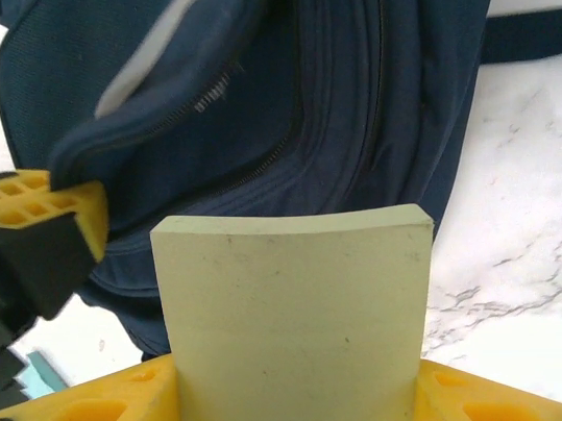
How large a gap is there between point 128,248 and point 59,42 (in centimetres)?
13.3

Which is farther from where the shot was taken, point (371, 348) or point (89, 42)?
point (89, 42)

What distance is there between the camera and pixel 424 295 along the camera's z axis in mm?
77

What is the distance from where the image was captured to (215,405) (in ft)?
0.27

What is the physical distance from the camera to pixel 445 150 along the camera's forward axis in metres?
0.20

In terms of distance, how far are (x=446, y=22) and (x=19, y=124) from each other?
256mm

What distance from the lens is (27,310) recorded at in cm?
15.1

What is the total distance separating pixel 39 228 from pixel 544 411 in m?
0.16

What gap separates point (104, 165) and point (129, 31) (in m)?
0.08

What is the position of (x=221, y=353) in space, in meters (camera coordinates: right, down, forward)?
(-0.012, 0.028, 0.079)

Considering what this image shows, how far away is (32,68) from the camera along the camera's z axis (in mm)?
251

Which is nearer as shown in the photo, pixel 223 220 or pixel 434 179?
pixel 223 220

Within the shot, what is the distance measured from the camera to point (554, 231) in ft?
0.64

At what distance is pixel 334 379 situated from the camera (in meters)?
0.08

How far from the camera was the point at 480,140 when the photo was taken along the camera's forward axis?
0.21 meters

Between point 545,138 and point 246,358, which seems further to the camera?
point 545,138

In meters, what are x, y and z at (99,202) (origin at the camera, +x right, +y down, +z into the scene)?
(-0.082, -0.003, 0.187)
